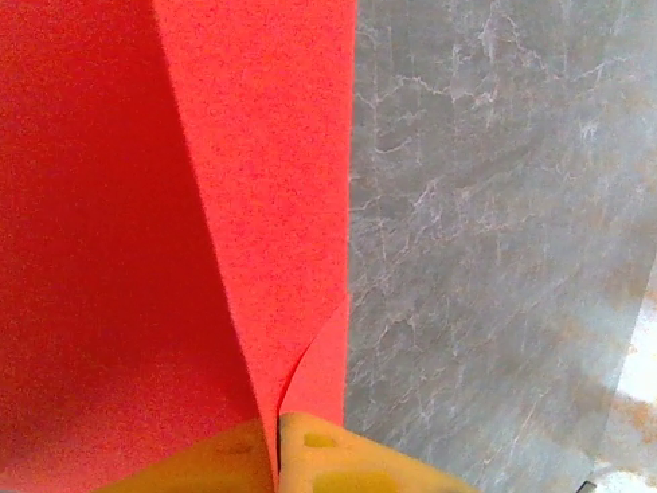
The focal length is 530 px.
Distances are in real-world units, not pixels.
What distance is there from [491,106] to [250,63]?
0.407 feet

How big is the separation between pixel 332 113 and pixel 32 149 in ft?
0.23

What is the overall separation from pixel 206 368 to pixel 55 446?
0.099 ft

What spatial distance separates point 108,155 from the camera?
80 millimetres

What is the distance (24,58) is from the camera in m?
0.07

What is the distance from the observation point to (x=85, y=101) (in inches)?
2.95

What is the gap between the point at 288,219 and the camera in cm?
12.0

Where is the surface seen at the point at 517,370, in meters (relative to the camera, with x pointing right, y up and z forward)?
(0.106, -0.069, 0.306)

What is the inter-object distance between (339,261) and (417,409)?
0.322 ft

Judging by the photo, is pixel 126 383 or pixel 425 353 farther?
pixel 425 353

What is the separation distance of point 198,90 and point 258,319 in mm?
52

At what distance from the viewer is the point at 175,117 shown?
0.09 meters

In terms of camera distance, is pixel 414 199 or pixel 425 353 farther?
pixel 425 353

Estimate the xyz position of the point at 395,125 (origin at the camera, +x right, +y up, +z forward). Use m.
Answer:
(0.019, 0.035, 0.154)

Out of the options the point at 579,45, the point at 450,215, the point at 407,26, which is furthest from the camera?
the point at 579,45

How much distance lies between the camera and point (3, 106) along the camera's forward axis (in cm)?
6.8

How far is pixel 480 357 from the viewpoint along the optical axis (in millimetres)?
255

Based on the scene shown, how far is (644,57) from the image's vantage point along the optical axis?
0.35m

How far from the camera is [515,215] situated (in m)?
0.24

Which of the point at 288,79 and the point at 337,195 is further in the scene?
the point at 337,195

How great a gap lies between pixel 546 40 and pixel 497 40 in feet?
0.15

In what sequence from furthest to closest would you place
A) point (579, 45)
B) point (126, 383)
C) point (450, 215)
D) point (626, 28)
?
point (626, 28)
point (579, 45)
point (450, 215)
point (126, 383)

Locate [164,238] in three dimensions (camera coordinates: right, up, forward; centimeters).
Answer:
(-2.9, 0.1, 9.1)
